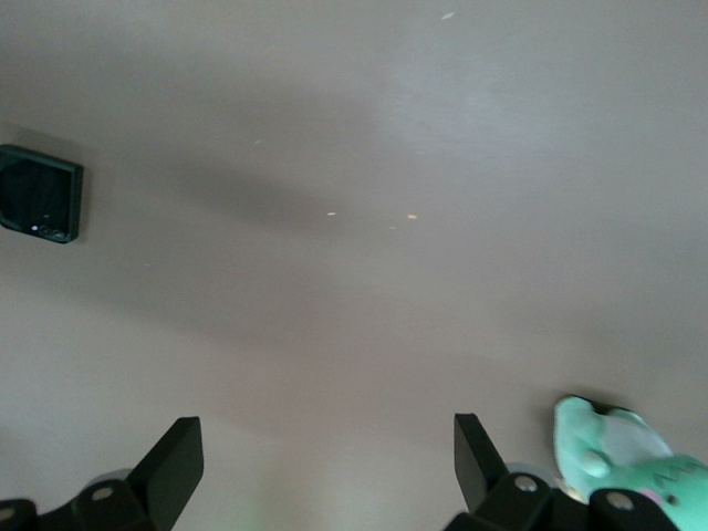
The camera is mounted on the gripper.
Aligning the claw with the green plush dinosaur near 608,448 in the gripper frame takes 27.1 cm right and 15.6 cm down.
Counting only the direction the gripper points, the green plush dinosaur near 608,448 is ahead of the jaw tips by 25.1 cm.
